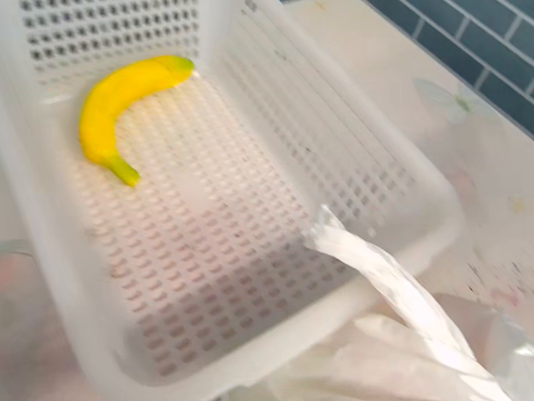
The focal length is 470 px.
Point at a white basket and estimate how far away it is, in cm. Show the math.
Location: (190, 290)
Opposite edges: (26, 220), (359, 89)
Size in pixels = √((359 − 26)² + (220 − 89)²) = 358 px
Physical size ≈ 25.9 cm
Depth = focal length × physical size ÷ size in pixels = 470 × 25.9 ÷ 358 = 34.0 cm
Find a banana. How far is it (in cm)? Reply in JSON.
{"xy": [149, 76], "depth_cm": 45.3}
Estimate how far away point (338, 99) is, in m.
0.401
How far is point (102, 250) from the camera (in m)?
0.363
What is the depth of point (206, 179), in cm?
42.9
